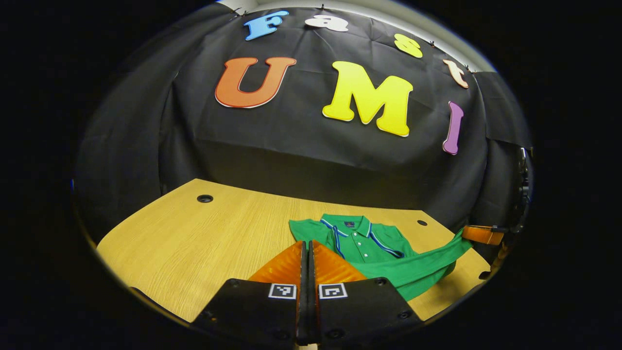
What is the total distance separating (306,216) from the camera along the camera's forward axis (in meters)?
0.447

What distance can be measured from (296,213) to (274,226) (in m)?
0.104

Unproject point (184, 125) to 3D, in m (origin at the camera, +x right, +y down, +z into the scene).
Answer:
(-0.509, -0.250, 0.440)

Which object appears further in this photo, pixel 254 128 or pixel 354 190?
pixel 354 190

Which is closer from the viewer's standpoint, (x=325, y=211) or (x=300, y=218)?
(x=300, y=218)

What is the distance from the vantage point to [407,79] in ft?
1.408

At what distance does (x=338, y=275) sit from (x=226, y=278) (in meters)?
0.206

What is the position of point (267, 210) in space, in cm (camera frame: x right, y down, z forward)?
(-12.1, 10.2, 43.2)

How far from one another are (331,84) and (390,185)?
0.487m

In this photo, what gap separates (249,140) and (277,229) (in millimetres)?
342

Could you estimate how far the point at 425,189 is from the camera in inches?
22.02

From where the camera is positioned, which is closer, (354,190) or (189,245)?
(189,245)

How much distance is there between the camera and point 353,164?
51.6 centimetres

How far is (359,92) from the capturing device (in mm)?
460

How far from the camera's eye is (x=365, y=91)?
1.505 feet

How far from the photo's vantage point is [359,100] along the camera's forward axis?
468 millimetres

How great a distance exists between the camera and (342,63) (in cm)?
43.4
